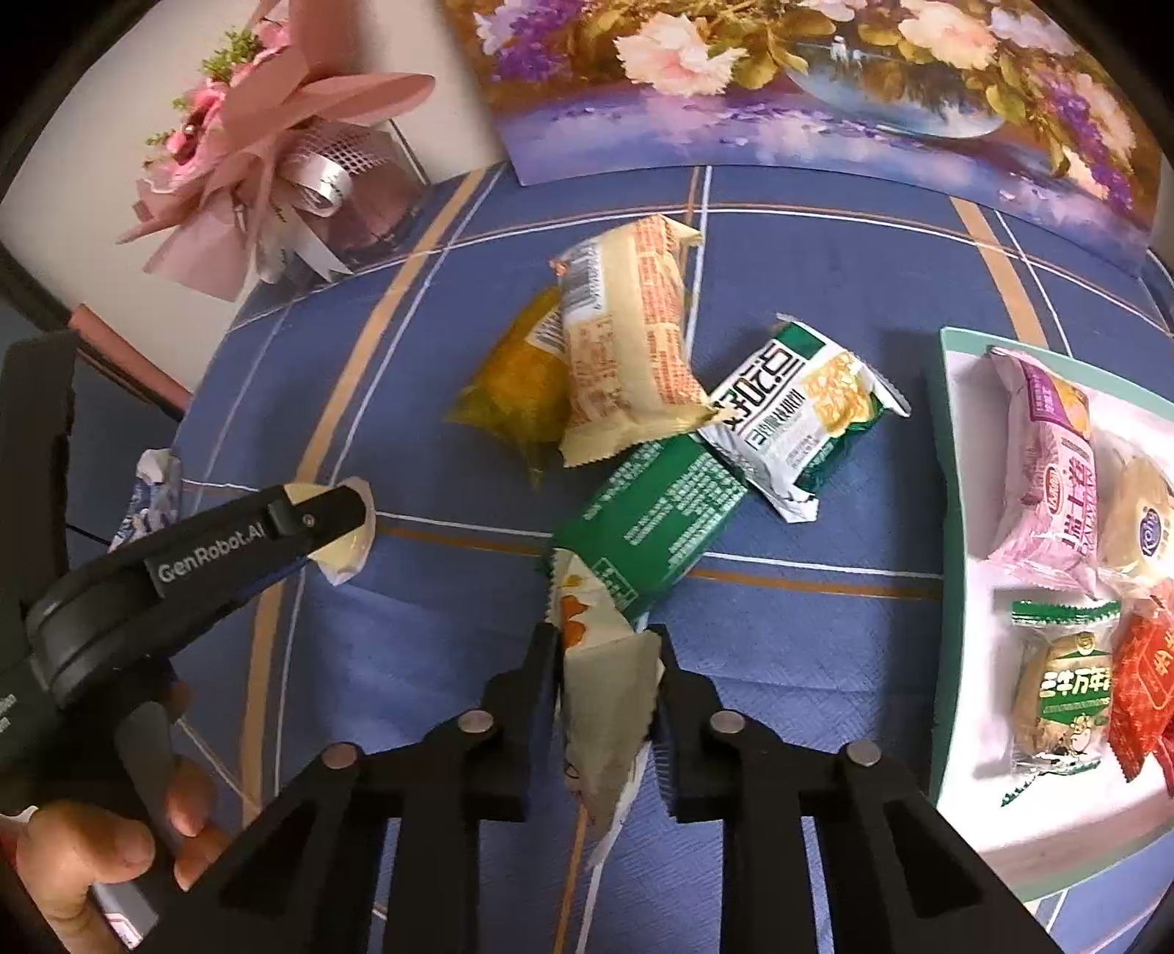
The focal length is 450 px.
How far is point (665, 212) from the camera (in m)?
0.247
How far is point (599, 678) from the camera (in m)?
0.097
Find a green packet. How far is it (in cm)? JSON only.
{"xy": [666, 501], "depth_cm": 15.2}
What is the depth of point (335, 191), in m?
0.217
